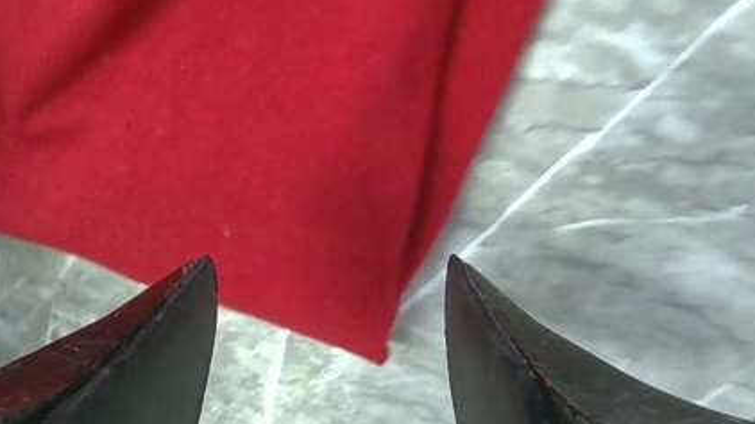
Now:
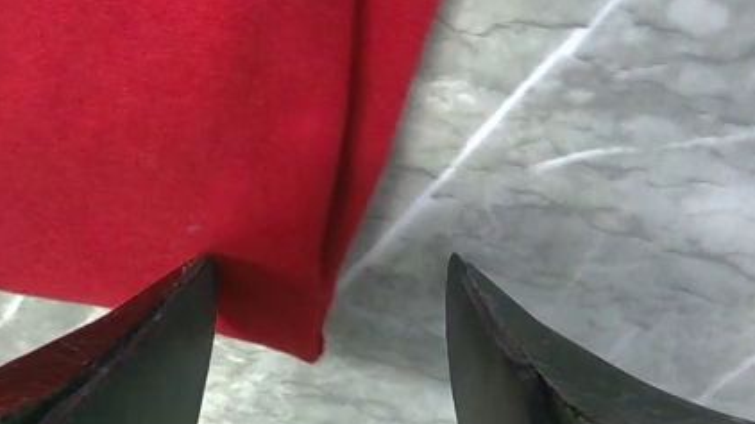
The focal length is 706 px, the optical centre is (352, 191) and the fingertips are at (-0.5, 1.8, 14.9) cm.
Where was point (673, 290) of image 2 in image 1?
[656, 331]
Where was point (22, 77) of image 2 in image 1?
[198, 135]
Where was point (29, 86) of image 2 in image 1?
[202, 142]
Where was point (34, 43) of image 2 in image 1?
[211, 113]
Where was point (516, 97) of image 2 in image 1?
[546, 177]
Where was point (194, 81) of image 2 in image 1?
[316, 150]
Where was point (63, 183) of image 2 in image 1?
[209, 212]
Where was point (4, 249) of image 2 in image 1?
[157, 257]
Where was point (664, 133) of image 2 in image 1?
[652, 211]
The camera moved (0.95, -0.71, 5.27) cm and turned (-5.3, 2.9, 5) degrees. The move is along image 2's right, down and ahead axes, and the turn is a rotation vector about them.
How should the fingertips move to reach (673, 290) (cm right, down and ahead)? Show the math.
Match in image 1: (656, 331)
Lens distortion: small
Corrected for the turn = (656, 331) rotated by (5.3, -2.9, -5) degrees = (619, 238)
Shift in x = 619 - 673 = -54 px
Pixels from centre = 619 - 352 = 267 px
Depth = (focal length * move right - pixels from centre * move ahead) / shift = (706 * 0.95 - 267 * 5.27) / (-54) = (670.7 - 1407.09) / (-54) = -736.39 / (-54) = 13.6 cm
Right of the camera = (x - centre x) * depth / focal length = (673 - 352) * 13.6 / 706 = 6.2 cm
Down from the camera = (y - centre y) * depth / focal length = (290 - 191) * 13.6 / 706 = 1.9 cm
Offset = (right, down, depth) - fingertips = (6.2, 1.9, 13.6) - (-0.5, 1.8, 14.9) = (6.7, 0.1, -1.3) cm
Would closing now pinch that exact spot? no
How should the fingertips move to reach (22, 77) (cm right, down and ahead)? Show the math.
Match in image 1: (198, 135)
Lens distortion: small
Corrected for the turn = (198, 135) rotated by (5.3, -2.9, -5) degrees = (151, 83)
Shift in x = 151 - 22 = 129 px
Pixels from centre = 151 - 352 = -201 px
Depth = (focal length * move right - pixels from centre * move ahead) / shift = (706 * 0.95 - (-201) * 5.27) / 129 = (670.7 - (-1059.27)) / 129 = 1729.97 / 129 = 13.4 cm
Right of the camera = (x - centre x) * depth / focal length = (22 - 352) * 13.4 / 706 = -6.3 cm
Down from the camera = (y - centre y) * depth / focal length = (77 - 191) * 13.4 / 706 = -2.2 cm
Offset = (right, down, depth) - fingertips = (-6.3, -2.2, 13.4) - (-0.5, 1.8, 14.9) = (-5.8, -4.0, -1.5) cm
Would closing now pinch that exact spot? no
